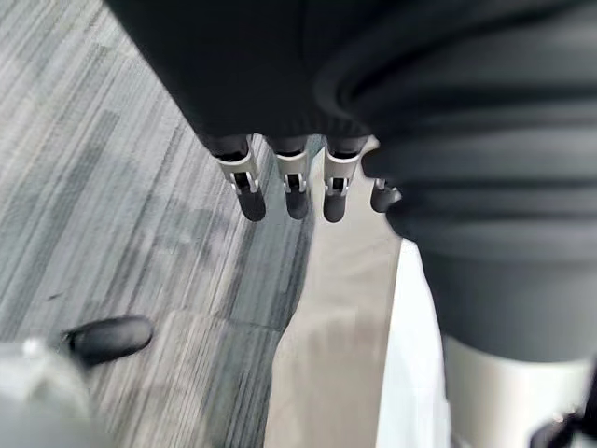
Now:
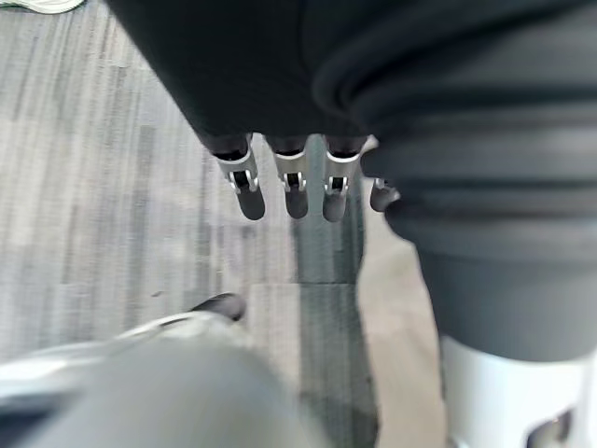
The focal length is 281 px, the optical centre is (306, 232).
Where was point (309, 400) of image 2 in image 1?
out of view
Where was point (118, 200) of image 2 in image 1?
[48, 179]
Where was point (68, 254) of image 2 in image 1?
out of view
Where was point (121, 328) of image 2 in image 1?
[1, 327]
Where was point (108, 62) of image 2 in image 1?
[92, 37]
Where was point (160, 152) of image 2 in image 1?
[116, 143]
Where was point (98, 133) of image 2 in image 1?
[53, 104]
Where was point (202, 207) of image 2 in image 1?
[144, 213]
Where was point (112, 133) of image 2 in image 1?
[69, 108]
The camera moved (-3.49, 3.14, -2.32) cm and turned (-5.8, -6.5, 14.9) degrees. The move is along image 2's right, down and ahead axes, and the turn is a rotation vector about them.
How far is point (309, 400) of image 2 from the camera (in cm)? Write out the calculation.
In image 1: out of view, so can't triangulate
Depth by eye ~ 55.8 cm
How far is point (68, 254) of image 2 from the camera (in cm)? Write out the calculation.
In image 1: out of view, so can't triangulate
Depth by eye ~ 50.7 cm
